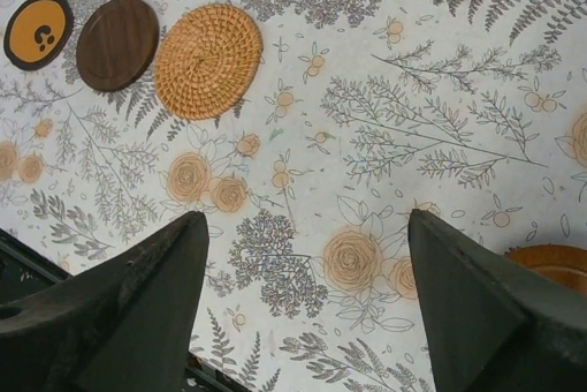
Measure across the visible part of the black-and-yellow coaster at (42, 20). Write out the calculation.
Physical span: about 8.4 cm
Edge pixels: (10, 59), (67, 2)
Span in the image = sqrt((67 - 10)^2 + (59 - 2)^2) = 81 px
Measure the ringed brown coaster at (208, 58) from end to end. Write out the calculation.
Physical span: about 9.9 cm
Edge pixels: (179, 116), (234, 7)
Span in the image = sqrt((234 - 179)^2 + (116 - 7)^2) = 122 px
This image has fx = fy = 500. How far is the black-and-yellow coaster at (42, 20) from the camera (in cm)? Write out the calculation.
Distance from the camera = focal length * physical span / span in the image = 500 * 8.4 / 81 = 51.9 cm
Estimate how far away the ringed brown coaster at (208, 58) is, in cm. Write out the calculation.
Distance from the camera = focal length * physical span / span in the image = 500 * 9.9 / 122 = 40.6 cm
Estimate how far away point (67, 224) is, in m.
0.427
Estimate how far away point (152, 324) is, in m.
0.099
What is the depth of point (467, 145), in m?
0.317
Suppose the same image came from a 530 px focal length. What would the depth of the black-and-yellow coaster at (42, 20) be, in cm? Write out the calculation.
Distance from the camera = focal length * physical span / span in the image = 530 * 8.4 / 81 = 55.0 cm
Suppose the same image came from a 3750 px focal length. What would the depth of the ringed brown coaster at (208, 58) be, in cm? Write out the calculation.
Distance from the camera = focal length * physical span / span in the image = 3750 * 9.9 / 122 = 304.3 cm
